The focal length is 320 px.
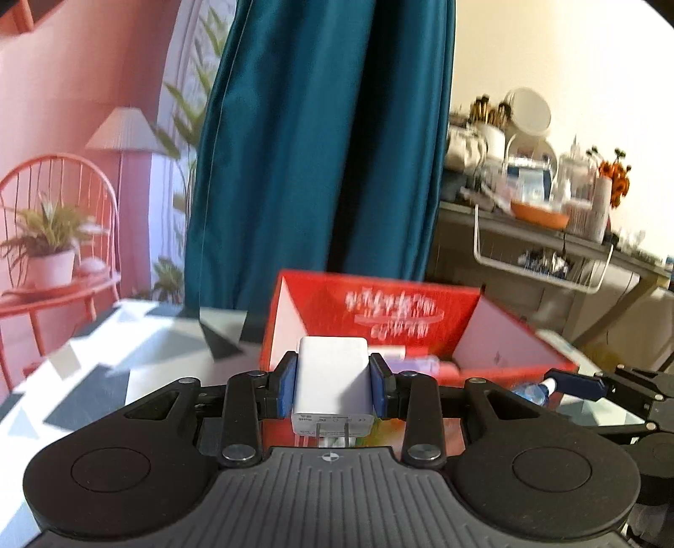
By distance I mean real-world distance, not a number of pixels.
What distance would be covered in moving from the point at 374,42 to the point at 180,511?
61.1 cm

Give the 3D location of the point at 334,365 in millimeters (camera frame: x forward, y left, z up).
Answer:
(133, -1, -35)

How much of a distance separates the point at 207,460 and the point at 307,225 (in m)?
0.475

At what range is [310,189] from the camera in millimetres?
481

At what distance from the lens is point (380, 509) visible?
45 millimetres

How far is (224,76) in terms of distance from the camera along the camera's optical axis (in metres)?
0.367

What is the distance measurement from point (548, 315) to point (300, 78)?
1213mm

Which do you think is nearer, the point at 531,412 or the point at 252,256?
the point at 531,412

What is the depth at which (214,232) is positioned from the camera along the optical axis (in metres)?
0.500

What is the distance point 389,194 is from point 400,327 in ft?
0.756

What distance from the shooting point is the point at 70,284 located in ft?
2.013

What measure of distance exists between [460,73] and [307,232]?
90.6 cm

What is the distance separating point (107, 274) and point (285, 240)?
0.587m

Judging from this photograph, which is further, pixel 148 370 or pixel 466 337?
pixel 466 337

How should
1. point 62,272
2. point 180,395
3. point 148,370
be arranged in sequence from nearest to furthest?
1. point 180,395
2. point 148,370
3. point 62,272

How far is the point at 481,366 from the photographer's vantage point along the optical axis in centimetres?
39.3

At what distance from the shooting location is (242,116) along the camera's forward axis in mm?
412

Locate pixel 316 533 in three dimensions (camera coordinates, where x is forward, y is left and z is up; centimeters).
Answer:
(3.9, 0.2, -4.0)

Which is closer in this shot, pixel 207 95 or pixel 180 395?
pixel 180 395

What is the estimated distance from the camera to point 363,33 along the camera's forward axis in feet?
1.231

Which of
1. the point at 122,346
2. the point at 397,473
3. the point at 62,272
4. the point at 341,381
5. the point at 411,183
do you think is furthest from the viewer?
the point at 62,272

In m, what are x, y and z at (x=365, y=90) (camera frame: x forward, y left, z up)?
(0.462, -0.059, 0.331)

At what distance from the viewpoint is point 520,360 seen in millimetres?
322
